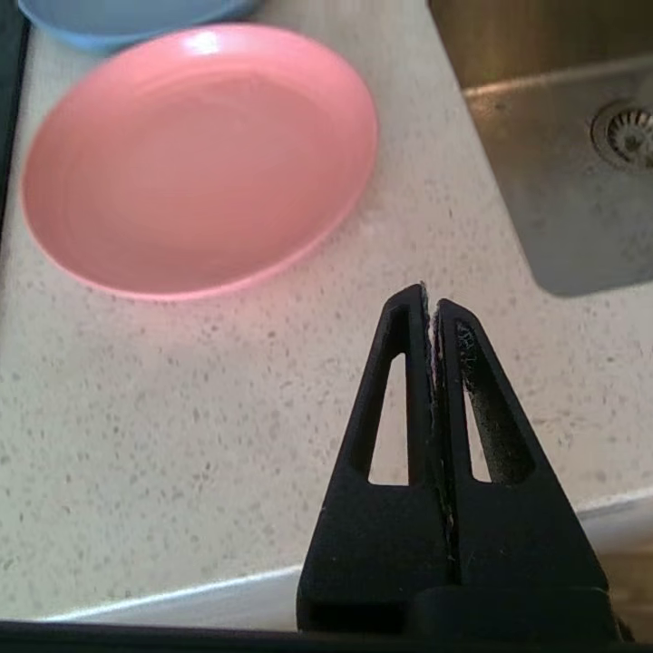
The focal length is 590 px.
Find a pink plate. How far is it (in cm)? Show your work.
Pixel: (199, 160)
Opposite edges: (21, 206), (376, 119)
Apparent size = √((376 - 21)² + (206 - 119)²) = 366 px
True size ≈ 21.0 cm
Depth = focal length × true size / apparent size = 590 × 21.0 / 366 = 33.9 cm
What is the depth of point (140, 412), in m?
0.290
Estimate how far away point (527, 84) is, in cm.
66.5
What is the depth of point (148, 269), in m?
0.324
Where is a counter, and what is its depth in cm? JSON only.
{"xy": [149, 408], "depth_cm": 29.0}
